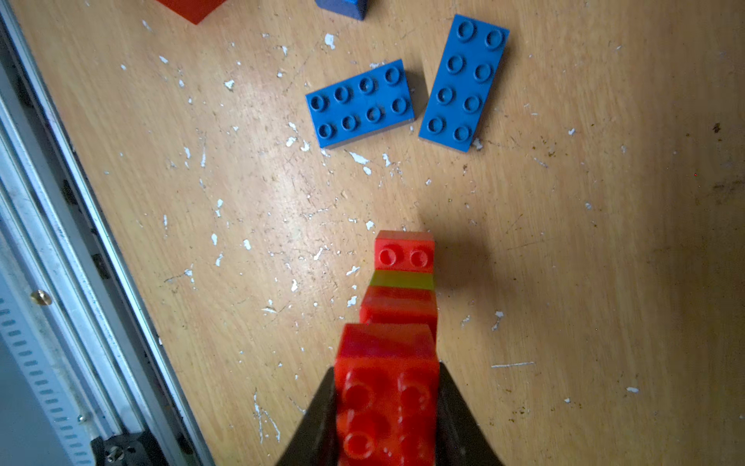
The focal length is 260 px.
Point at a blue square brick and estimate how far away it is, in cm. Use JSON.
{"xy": [474, 47], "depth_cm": 14.5}
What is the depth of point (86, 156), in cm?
21.8
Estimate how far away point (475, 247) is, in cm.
18.7
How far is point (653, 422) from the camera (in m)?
0.196
